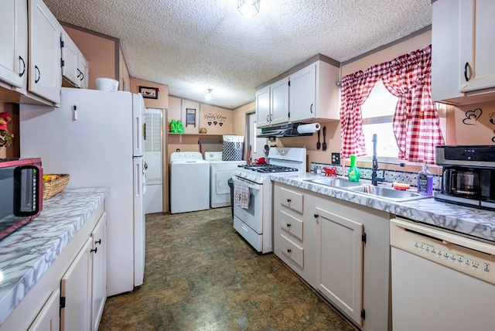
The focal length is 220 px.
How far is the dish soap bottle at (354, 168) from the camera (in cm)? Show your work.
Edges: (355, 155), (353, 182)
Actual size ~ 25.3 cm
Size in pixels = sqrt((355 - 353)**2 + (182 - 155)**2) = 27 px
Depth = focal length * actual size / size in pixels = 220 * 25.3 / 27 = 206.1 cm
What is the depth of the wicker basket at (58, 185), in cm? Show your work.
Edges: (43, 178), (69, 178)
Actual size ~ 16.5 cm
Size in pixels = 69 - 43 = 26 px
Depth = focal length * actual size / size in pixels = 220 * 16.5 / 26 = 139.6 cm
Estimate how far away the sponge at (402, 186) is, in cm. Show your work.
Edges: (392, 185), (410, 187)
Actual size ~ 13.3 cm
Size in pixels = sqrt((410 - 392)**2 + (187 - 185)**2) = 18 px
Depth = focal length * actual size / size in pixels = 220 * 13.3 / 18 = 162.6 cm
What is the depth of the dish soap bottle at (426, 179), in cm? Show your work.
Edges: (425, 162), (424, 195)
Actual size ~ 21.8 cm
Size in pixels = sqrt((425 - 424)**2 + (195 - 162)**2) = 33 px
Depth = focal length * actual size / size in pixels = 220 * 21.8 / 33 = 145.3 cm
